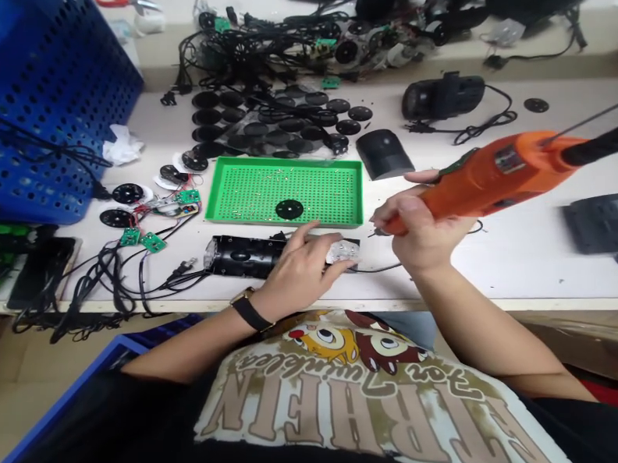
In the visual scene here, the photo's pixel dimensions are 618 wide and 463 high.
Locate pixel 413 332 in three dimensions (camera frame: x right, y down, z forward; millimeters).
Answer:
(184, 238, 476)

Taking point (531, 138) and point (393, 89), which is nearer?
point (531, 138)

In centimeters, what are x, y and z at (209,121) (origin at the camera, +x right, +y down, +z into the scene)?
(-19.5, -28.2, 46.2)

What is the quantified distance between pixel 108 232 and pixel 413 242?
470 millimetres

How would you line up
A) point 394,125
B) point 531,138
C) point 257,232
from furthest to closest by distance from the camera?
point 394,125 > point 257,232 > point 531,138

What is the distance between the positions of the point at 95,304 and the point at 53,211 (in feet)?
0.649

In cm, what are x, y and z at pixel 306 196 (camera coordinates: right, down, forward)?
(-0.6, -7.8, 41.7)

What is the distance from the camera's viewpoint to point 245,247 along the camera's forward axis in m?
0.391

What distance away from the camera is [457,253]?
1.396 ft

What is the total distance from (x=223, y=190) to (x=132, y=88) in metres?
0.337

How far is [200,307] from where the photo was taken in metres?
0.374

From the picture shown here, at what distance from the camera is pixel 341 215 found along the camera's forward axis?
1.356 ft

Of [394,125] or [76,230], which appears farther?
[394,125]

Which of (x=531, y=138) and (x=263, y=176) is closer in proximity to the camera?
(x=531, y=138)

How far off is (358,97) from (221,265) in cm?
49.7

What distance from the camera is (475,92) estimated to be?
428mm

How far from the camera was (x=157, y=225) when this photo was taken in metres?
0.413

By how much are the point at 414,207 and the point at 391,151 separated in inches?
11.17

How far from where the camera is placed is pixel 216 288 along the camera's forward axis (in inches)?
15.27

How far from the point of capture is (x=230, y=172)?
429 millimetres

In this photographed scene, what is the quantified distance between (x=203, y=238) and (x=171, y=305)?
0.141 m

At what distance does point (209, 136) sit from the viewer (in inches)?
17.85

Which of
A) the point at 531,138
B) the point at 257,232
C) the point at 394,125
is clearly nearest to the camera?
the point at 531,138
